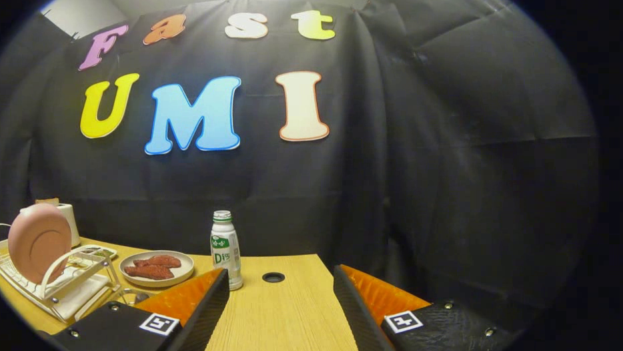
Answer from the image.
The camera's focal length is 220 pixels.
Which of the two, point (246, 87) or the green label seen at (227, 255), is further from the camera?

Point (246, 87).

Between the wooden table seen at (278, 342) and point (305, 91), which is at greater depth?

Point (305, 91).

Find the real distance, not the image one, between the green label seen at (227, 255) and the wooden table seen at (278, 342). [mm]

Approx. 221 millimetres.

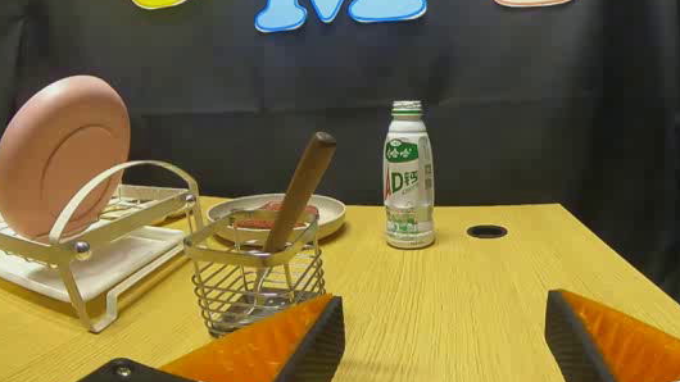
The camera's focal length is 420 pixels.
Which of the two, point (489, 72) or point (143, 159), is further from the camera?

Point (143, 159).

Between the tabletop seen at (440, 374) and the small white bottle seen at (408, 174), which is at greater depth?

The small white bottle.

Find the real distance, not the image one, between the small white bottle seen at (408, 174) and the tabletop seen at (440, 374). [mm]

Approx. 299 millimetres.

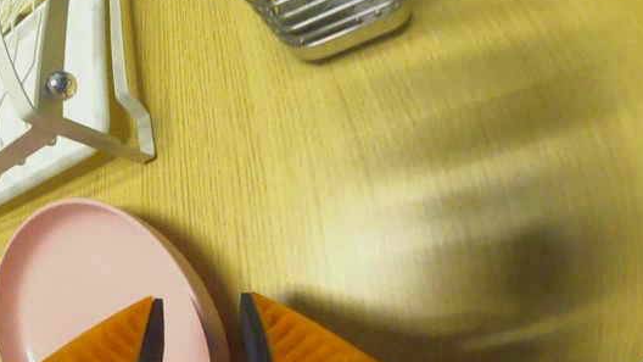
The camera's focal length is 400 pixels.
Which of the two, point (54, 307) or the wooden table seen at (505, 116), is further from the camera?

Point (54, 307).

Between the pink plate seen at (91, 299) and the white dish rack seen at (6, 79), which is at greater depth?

The pink plate.

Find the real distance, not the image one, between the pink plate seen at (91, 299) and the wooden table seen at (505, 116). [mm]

Approx. 248 millimetres.

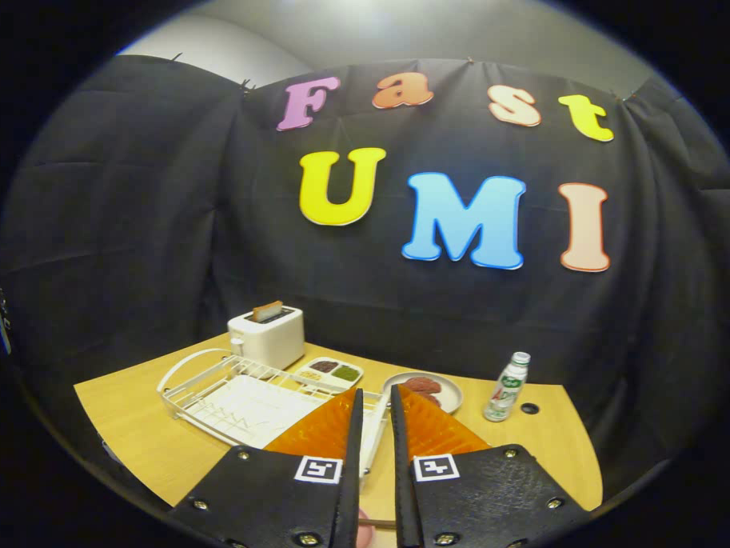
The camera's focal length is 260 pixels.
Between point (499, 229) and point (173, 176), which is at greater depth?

Point (173, 176).

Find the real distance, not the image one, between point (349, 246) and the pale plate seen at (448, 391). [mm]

Approx. 587 millimetres.

